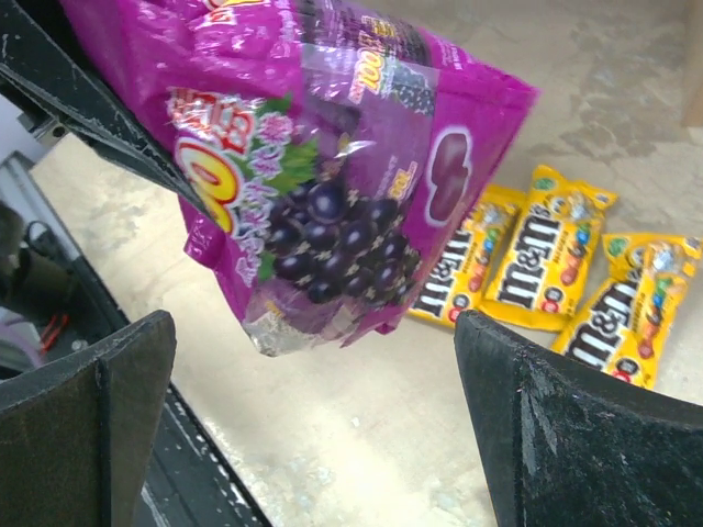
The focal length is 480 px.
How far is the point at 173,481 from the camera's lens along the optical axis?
37.4 centimetres

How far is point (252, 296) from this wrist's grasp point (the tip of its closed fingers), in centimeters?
4.8

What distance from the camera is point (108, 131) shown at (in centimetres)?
16.6

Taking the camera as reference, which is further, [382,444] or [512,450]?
[382,444]

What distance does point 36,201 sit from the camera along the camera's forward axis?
59.3 centimetres

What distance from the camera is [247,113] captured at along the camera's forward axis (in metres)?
0.148

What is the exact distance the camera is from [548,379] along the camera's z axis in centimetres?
9.2

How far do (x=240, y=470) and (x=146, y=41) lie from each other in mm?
325

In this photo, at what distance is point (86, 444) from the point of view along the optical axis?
0.290 ft

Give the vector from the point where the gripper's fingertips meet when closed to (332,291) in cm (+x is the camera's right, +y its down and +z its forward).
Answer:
(0.4, -0.7, 3.6)

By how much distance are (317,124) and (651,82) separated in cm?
38.7

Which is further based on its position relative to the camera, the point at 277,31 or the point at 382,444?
the point at 382,444

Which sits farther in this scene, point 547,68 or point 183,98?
point 547,68

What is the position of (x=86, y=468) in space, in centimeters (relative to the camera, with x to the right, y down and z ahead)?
(-5.2, 4.0, 8.9)

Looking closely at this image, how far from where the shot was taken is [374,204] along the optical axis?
0.172m

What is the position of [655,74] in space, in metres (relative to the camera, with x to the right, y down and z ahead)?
(0.255, -0.160, 0.419)

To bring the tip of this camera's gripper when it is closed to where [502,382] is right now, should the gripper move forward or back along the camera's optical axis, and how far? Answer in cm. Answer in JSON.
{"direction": "back", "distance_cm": 3.6}

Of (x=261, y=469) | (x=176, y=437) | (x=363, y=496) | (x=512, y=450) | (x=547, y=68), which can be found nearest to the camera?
(x=512, y=450)

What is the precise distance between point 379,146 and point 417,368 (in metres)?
0.239

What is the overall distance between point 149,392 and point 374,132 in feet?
0.345

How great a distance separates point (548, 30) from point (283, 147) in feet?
1.405

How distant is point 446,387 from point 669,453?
30.1 centimetres

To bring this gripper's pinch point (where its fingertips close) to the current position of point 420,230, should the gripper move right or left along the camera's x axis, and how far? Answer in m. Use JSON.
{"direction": "right", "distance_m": 0.038}

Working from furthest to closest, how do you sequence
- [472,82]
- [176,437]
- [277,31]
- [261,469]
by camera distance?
[176,437] > [261,469] > [472,82] > [277,31]

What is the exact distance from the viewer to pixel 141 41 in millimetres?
144

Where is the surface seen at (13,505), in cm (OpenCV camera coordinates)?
(-5.1, 3.6, 6.7)

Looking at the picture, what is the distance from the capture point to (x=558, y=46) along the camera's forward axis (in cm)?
46.1
